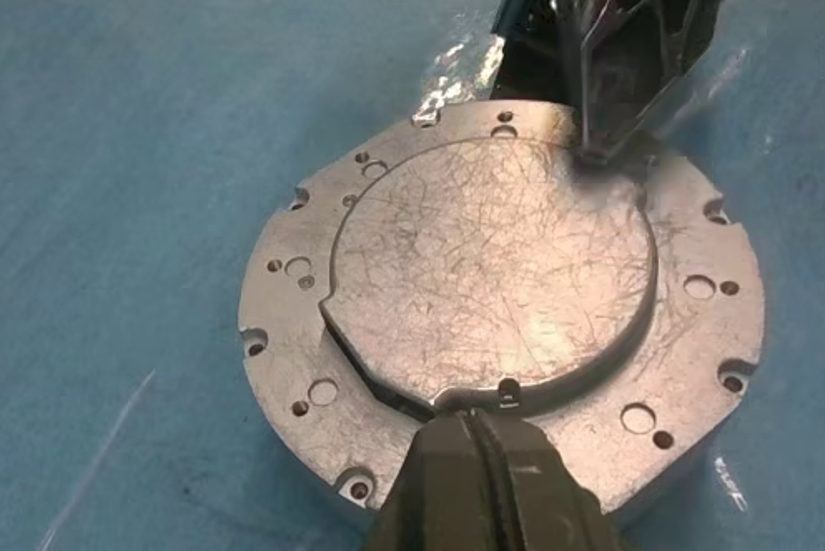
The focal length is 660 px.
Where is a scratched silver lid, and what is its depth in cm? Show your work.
Location: (451, 268)
Opposite edges: (242, 300), (762, 310)
Apparent span = sqrt((762 - 242)**2 + (310 - 300)**2) = 520 px
Physical span ~ 9.6 cm
Distance = focal length * physical span / apparent span = 660 * 9.6 / 520 = 12.2 cm
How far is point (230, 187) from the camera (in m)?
0.20
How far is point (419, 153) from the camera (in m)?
0.14
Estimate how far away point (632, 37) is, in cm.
12.5
